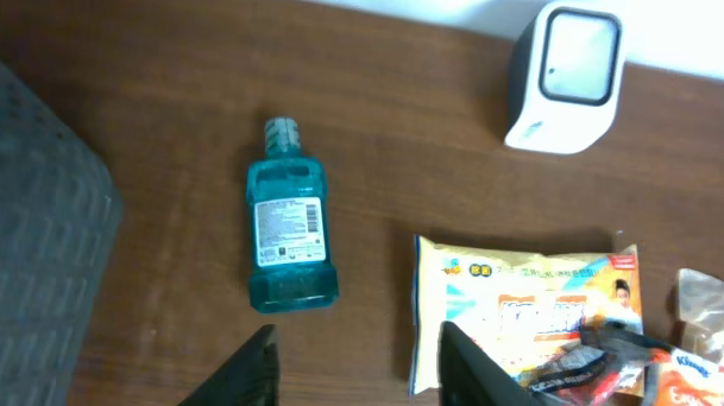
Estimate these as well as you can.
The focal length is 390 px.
Q: How far does point <240, 384> lie from the point of view of this shot? Tell me briefly.
A: Depth: 6.7 cm.
Q: At what distance from the camera does point <288, 329> appear? Tell me briefly.
A: 34.6 cm.
Q: camera to point <212, 262> distance pls
Tell me briefly.
A: The depth is 35.5 cm.
Q: Where along the depth axis is point <41, 310>, counting from the camera? Tell me briefly.
A: I'd say 25.1 cm.
Q: Find the distance between point <207, 257> and the camera. Tell me briefly.
A: It's about 35.6 cm away.
Q: Can you tell how far point <428, 88> is from the camera? Tell me briefly.
A: Roughly 42.4 cm.
Q: what depth is point <444, 14> at
Tell me briefly.
A: About 43.9 cm from the camera.
Q: Tell me how far it is between point <288, 329> and point <207, 257>. Tell me briefly.
A: Around 10.0 cm, point to point.
